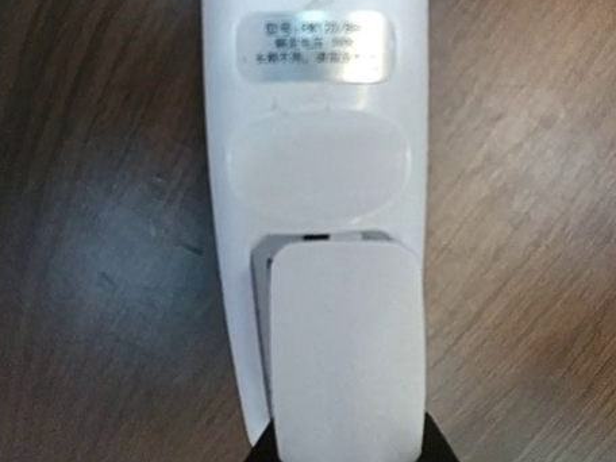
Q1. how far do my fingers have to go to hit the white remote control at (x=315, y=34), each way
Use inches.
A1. left 0 / up 3 / forward 1

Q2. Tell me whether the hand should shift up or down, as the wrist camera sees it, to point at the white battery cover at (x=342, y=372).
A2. up

